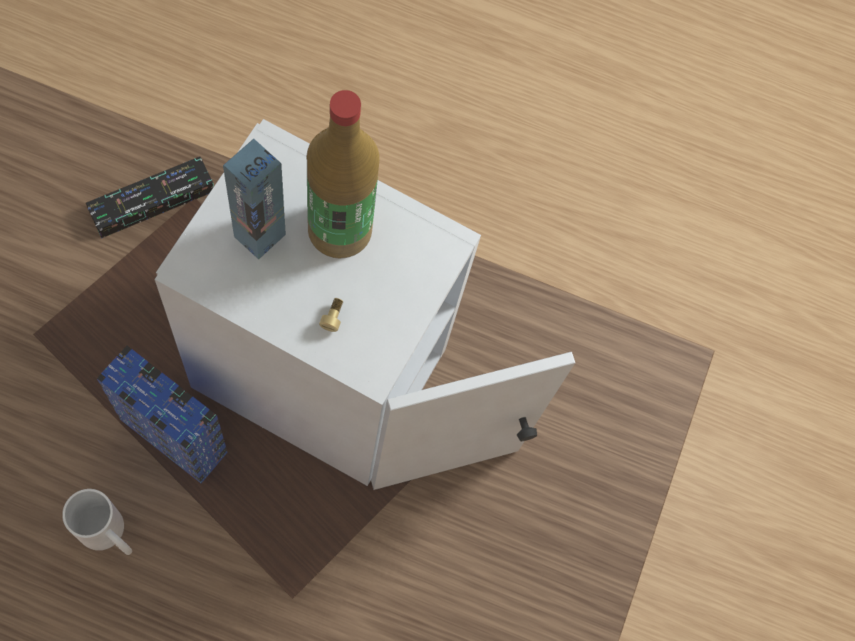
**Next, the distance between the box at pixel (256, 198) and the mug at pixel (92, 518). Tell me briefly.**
0.69 m

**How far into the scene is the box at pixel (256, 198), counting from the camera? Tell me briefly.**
Approximately 1.32 m.

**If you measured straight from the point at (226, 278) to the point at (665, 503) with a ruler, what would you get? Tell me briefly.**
About 1.50 m, straight-line.

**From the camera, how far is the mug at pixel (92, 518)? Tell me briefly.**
1.80 m, roughly.

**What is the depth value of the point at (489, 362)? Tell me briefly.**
Looks like 1.93 m.

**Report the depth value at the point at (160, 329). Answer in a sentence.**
The camera is 1.90 m from the point at (160, 329).

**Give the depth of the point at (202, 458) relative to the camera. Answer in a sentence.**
The camera is 1.74 m from the point at (202, 458).

